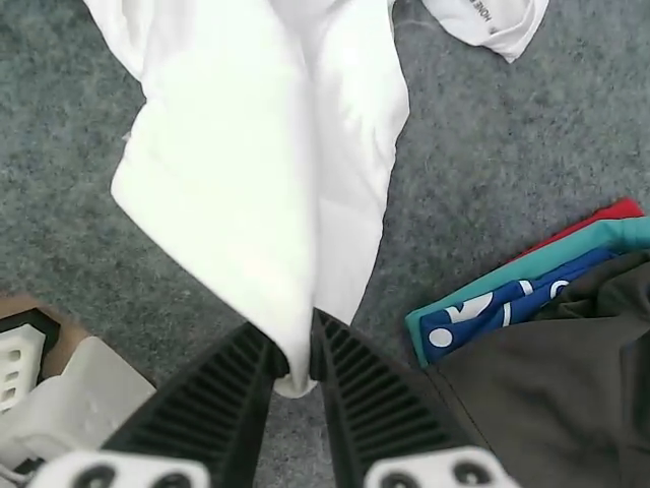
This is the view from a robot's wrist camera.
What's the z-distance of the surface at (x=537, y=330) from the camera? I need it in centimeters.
I'd estimate 22.7 cm.
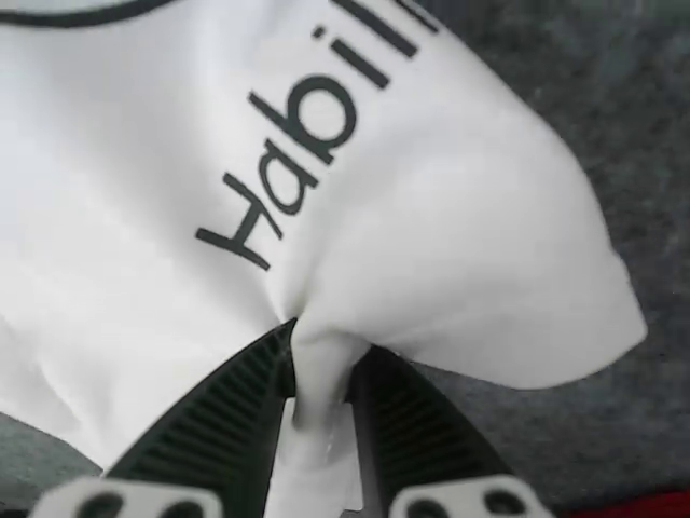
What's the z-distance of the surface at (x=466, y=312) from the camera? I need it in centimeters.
I'd estimate 13.4 cm.
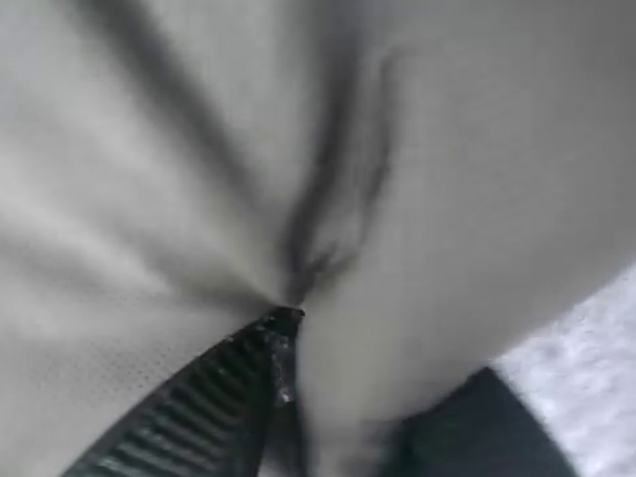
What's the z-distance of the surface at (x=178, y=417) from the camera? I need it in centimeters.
I'd estimate 9.7 cm.
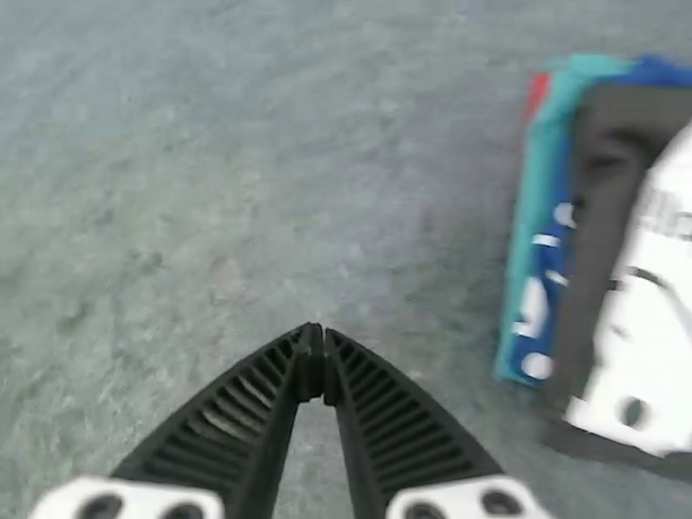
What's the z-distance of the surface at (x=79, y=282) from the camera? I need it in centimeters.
I'd estimate 26.6 cm.
